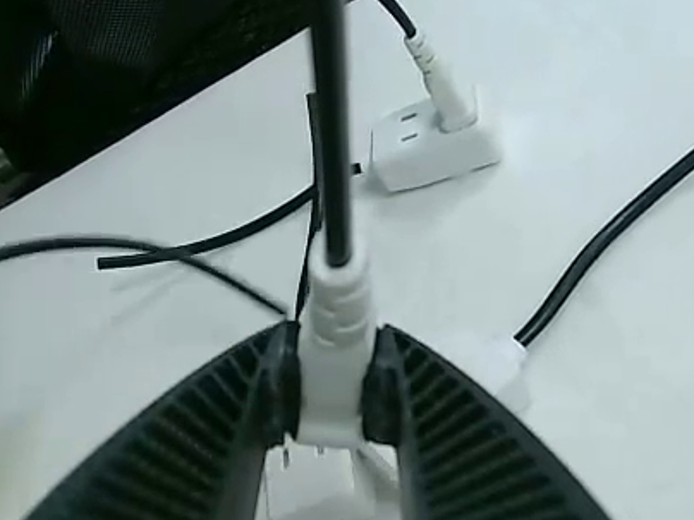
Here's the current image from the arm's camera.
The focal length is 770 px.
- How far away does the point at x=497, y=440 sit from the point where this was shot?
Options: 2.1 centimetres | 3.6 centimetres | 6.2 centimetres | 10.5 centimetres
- 10.5 centimetres
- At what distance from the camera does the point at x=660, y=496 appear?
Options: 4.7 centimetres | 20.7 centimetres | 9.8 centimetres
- 20.7 centimetres
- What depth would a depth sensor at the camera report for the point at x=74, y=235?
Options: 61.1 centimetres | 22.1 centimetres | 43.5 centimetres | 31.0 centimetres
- 43.5 centimetres
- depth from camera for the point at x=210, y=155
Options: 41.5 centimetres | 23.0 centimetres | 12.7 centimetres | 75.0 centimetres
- 41.5 centimetres
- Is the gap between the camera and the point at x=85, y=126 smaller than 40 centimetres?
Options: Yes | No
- No
